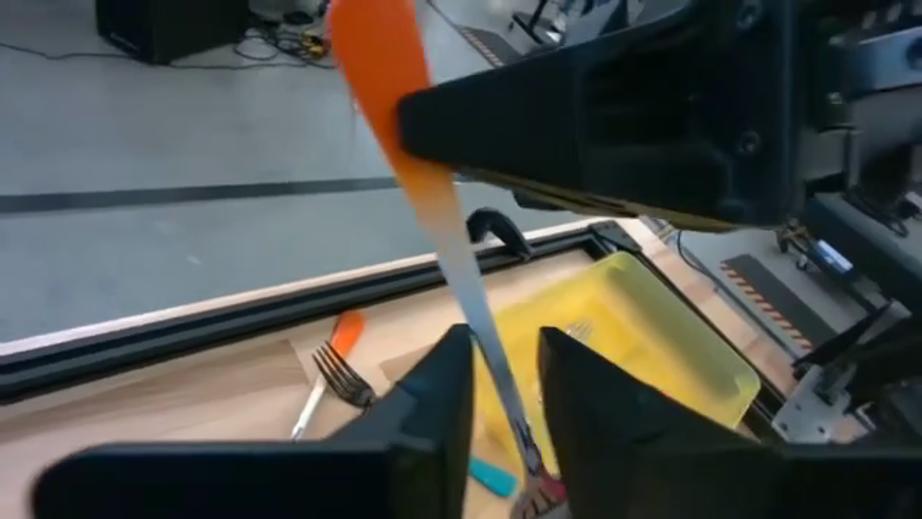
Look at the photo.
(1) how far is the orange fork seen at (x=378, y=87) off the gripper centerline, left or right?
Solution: Left by 2.7 centimeters
